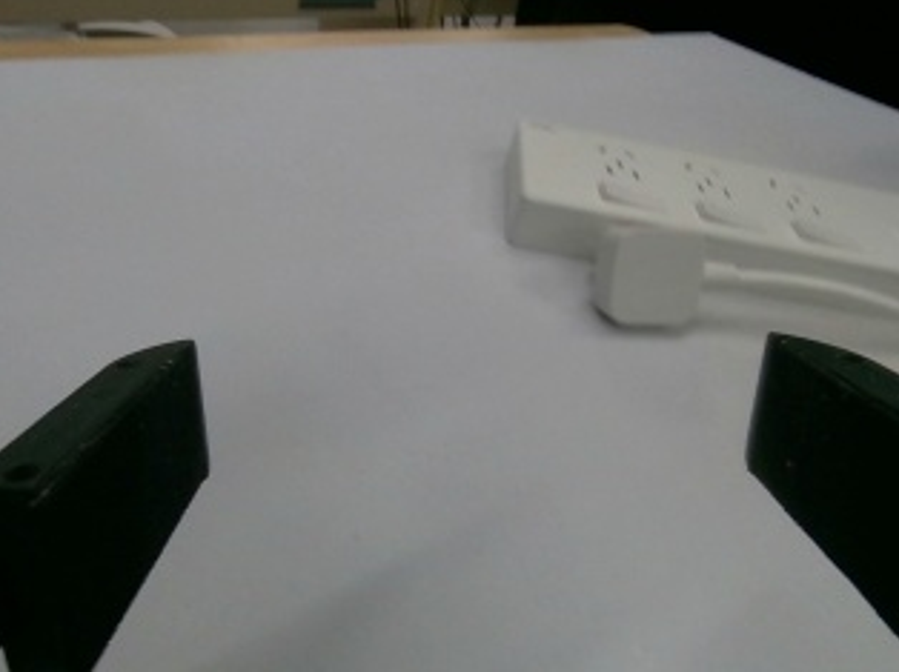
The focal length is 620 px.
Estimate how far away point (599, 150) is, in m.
0.30
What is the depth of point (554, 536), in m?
0.16
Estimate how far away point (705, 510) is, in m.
0.18
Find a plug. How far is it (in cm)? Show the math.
Position in the image: (651, 258)
Edge pixels: (596, 275), (702, 275)
Apparent size = 702 - 596 = 106 px
True size ~ 3.9 cm
Distance from the camera = focal length * true size / apparent size = 620 * 3.9 / 106 = 22.8 cm
